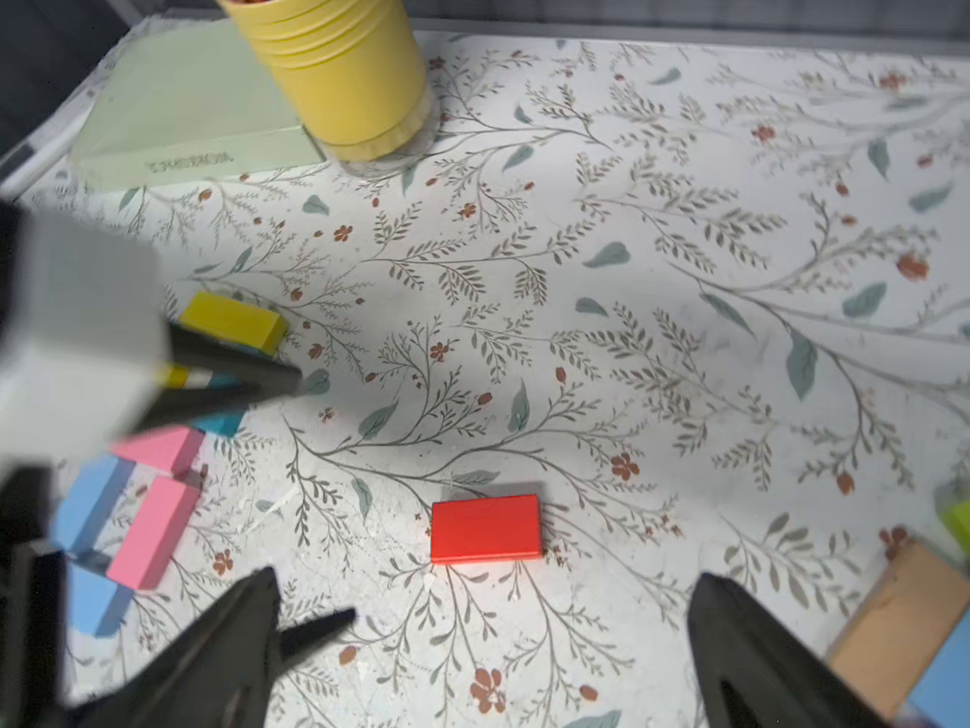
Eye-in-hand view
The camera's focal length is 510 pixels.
Question: If this photo were flipped top to bottom, would the yellow block at (219, 316) appear to the left or right of the red block at (490, 529)?
Answer: left

Question: Scanning the photo from top to bottom, do you reach the yellow block at (219, 316) before the pink block at (144, 558)?
Answer: yes

Question: In a swap of the pink block at (144, 558) and the red block at (490, 529), is the red block at (490, 529)'s trip across the image toward the left or right?
Answer: left

Question: For someone facing the lens head-on, which arm, right or left, would have to reach across their body to touch the pink block at (144, 558)?
Answer: left

Question: Swiping the yellow block at (219, 316) away from the gripper: right or left, from the camera's view?
Answer: left

